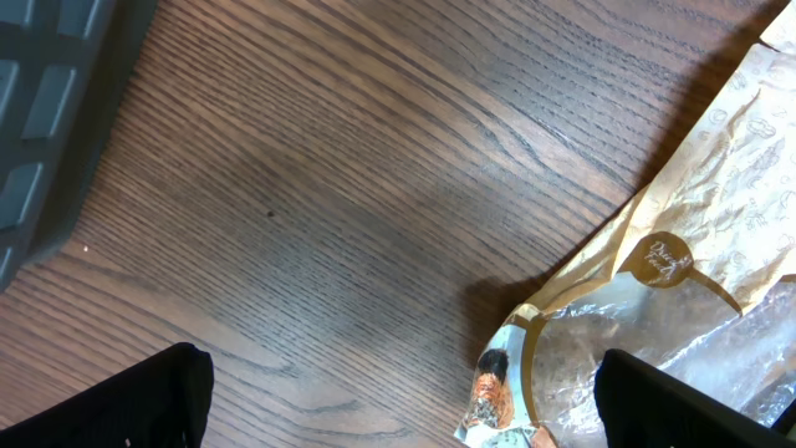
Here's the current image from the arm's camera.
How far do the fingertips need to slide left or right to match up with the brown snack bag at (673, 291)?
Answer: right: 10.9 cm
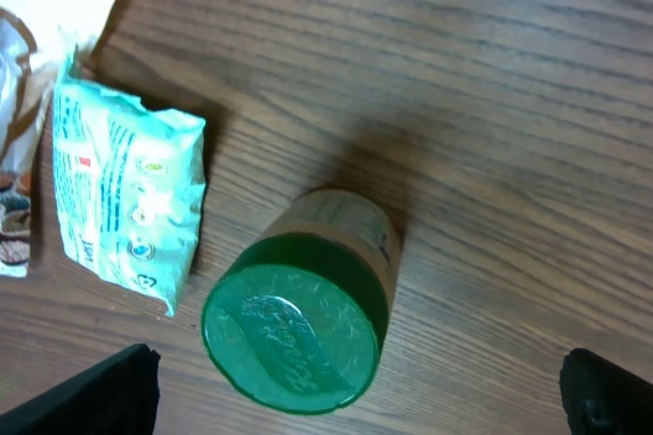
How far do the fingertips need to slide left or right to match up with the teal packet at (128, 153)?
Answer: left: 10.8 cm
